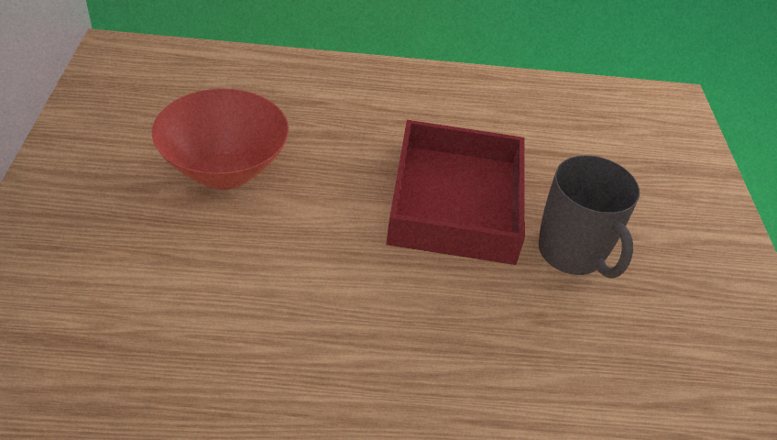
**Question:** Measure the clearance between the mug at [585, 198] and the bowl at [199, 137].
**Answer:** 26.3 cm

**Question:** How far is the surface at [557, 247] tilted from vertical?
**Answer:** 5°

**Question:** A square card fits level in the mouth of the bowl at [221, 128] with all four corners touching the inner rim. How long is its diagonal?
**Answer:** 13.2 cm

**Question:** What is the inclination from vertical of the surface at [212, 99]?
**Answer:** 26°

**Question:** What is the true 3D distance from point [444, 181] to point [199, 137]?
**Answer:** 26.7 cm

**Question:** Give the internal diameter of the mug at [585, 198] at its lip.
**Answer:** 7.7 cm

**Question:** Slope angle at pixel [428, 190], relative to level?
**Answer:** 0°

